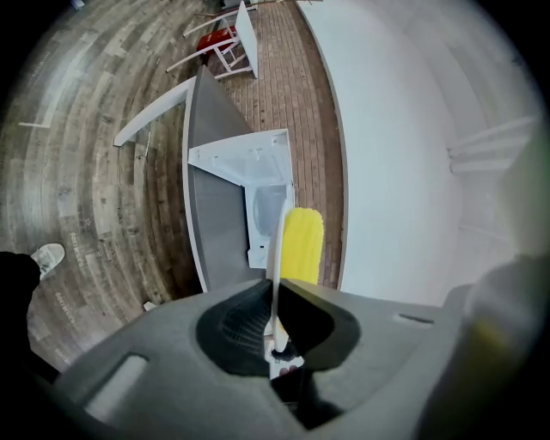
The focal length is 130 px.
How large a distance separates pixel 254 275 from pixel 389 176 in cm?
124.9

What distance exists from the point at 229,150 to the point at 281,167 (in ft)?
0.560

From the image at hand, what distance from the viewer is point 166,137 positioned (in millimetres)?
796

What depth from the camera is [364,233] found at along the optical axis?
0.922 metres

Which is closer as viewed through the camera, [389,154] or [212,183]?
[212,183]

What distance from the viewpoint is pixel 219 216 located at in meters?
0.448

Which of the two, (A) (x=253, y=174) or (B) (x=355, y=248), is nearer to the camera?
(A) (x=253, y=174)

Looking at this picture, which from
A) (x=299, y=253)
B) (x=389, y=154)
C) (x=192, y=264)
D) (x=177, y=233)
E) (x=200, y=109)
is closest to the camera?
(x=299, y=253)

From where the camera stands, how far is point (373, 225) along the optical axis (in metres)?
0.901

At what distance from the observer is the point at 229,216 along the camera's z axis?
512 mm

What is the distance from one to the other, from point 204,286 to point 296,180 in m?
0.969

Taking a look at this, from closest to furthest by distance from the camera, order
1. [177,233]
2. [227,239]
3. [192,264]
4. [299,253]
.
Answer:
[299,253] < [227,239] < [177,233] < [192,264]

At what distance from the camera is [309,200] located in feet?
3.515

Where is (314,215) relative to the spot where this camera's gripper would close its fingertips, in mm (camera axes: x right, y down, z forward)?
(39, -58, 42)

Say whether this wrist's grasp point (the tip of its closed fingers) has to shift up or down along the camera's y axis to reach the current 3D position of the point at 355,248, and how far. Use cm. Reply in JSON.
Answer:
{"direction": "down", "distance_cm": 19.5}

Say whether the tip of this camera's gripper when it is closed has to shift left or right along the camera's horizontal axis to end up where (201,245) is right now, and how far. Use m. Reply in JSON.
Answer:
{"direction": "left", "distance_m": 0.226}

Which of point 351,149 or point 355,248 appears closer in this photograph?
point 351,149

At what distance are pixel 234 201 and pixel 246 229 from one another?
180 mm

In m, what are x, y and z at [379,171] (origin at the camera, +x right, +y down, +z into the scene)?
(0.813, -0.370, 0.822)

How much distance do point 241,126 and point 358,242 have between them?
115.9cm

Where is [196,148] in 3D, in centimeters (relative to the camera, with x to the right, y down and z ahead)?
(-18.9, -16.9, 26.0)

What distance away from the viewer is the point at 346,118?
31.02 inches

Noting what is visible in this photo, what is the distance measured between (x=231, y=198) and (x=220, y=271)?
299mm

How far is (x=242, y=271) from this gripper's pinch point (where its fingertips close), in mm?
569

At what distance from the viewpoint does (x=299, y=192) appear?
107.2cm

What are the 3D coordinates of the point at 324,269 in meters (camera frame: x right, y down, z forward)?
(0.472, 0.489, 1.158)

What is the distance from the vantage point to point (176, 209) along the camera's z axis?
986 mm
